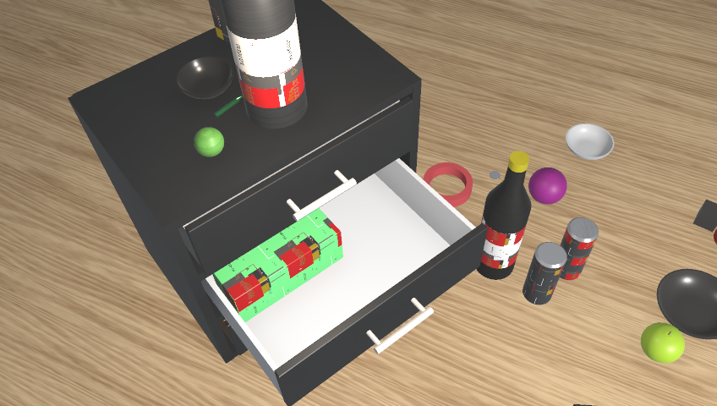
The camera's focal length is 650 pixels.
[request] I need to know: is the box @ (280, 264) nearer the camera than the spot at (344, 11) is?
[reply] yes
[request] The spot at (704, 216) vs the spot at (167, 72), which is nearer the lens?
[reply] the spot at (167, 72)
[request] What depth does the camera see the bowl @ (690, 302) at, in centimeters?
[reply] 117.8 cm
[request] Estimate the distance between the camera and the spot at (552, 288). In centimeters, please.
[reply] 114.5 cm
